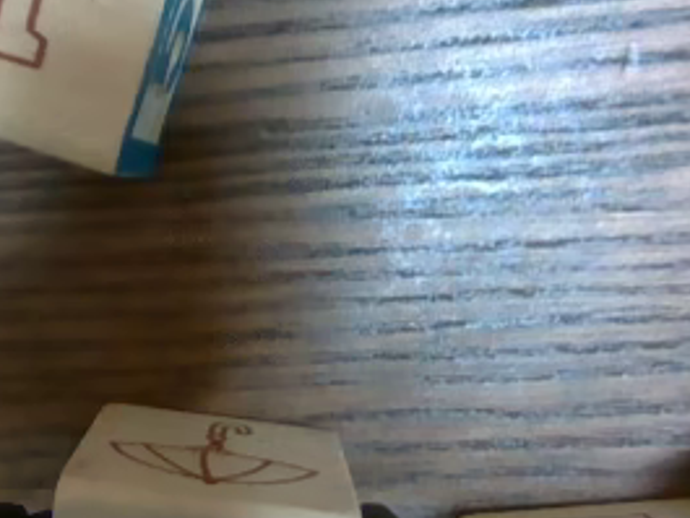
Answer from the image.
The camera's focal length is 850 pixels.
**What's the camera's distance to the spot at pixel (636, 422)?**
11.9 centimetres

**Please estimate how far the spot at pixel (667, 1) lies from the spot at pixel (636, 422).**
5.3 centimetres

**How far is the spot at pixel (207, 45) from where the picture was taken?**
10.9 centimetres

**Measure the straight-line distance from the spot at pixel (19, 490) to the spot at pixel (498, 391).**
6.6 centimetres

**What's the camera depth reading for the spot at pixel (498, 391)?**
11.7 centimetres

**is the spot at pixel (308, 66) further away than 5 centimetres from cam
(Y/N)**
Y

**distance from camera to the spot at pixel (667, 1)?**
11.4 centimetres

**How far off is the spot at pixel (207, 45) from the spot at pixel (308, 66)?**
1.3 centimetres

